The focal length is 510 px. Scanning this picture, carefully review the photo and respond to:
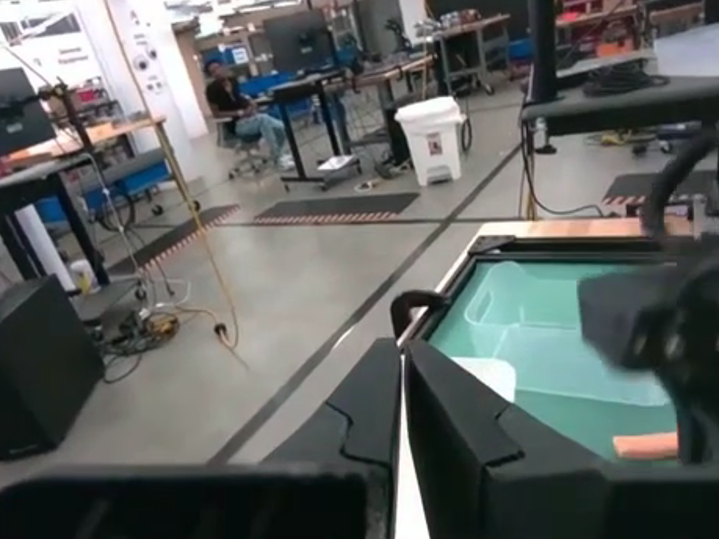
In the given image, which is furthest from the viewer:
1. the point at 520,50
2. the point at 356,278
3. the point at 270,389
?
the point at 520,50

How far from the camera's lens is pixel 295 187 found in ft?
15.788

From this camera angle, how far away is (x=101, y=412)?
222.1 centimetres

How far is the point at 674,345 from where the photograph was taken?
0.671 ft

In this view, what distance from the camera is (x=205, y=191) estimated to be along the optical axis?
5.501 m

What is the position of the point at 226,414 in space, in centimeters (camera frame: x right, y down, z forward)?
(-53.1, 57.7, 201.1)

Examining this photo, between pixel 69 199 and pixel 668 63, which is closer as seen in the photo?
pixel 668 63

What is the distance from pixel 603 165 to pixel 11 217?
3.689 m

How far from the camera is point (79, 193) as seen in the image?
11.024 feet

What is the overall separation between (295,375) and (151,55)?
4429 mm

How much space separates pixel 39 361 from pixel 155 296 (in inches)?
45.89

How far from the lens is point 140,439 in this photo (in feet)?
6.502

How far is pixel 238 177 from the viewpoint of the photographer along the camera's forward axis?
563.6cm

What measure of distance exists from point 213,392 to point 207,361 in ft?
0.929

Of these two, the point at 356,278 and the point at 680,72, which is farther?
the point at 356,278

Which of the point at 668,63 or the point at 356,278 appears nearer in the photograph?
the point at 668,63

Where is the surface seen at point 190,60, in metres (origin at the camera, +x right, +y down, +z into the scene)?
(-1.825, -2.254, 5.429)

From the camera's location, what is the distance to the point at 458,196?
11.841 ft

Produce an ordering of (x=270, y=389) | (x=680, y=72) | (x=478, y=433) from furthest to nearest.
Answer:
1. (x=270, y=389)
2. (x=680, y=72)
3. (x=478, y=433)

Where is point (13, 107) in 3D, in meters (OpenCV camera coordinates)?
(-1.866, -0.874, 2.692)

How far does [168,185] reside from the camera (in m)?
5.188

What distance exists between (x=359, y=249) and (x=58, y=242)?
211.8cm

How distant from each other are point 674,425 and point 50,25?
5.917 metres
